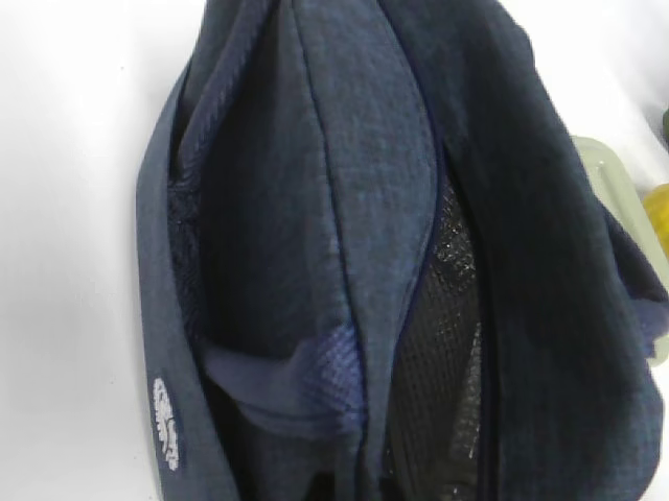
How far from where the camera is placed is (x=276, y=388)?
12.8 centimetres

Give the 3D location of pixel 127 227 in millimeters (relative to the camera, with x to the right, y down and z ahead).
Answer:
(-121, -4, 301)

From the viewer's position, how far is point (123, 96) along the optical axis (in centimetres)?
33.6

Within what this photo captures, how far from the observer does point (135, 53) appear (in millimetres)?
351

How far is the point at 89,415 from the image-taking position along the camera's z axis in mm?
258

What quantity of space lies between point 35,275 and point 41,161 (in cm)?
7.0

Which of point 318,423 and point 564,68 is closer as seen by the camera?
point 318,423

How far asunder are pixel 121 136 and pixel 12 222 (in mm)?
81

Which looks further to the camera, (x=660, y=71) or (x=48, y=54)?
(x=660, y=71)

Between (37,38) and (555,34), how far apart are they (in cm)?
44.1

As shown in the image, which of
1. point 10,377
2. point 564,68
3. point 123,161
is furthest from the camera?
point 564,68

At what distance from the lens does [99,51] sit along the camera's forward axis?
0.344 meters

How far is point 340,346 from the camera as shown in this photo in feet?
0.382

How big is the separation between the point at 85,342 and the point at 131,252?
55mm

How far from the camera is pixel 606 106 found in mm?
475

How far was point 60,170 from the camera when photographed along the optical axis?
0.997ft

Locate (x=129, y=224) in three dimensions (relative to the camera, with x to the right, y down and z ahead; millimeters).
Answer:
(-120, -5, 302)

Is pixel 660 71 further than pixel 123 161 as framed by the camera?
Yes

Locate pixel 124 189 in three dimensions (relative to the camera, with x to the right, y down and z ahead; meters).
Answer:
(-0.126, -0.027, 0.310)

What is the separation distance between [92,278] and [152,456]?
0.100 meters

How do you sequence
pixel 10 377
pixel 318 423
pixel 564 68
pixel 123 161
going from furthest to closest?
pixel 564 68
pixel 123 161
pixel 10 377
pixel 318 423

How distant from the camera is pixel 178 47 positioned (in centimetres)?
36.4

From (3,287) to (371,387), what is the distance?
9.34 inches
